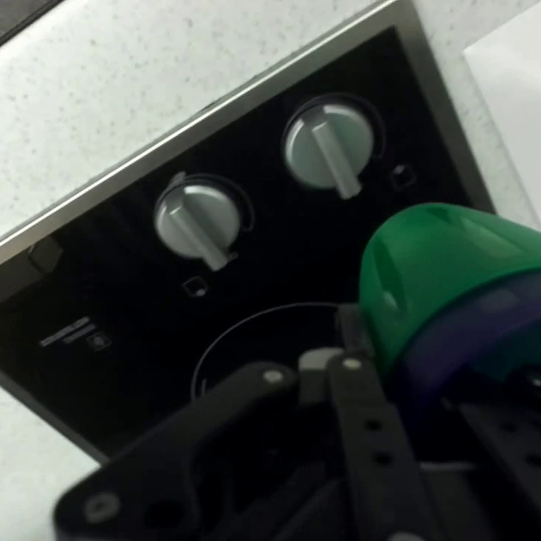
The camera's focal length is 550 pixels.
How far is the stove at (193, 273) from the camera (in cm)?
31.4
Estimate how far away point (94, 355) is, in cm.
33.0
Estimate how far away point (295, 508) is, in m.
0.09
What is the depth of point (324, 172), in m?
0.27
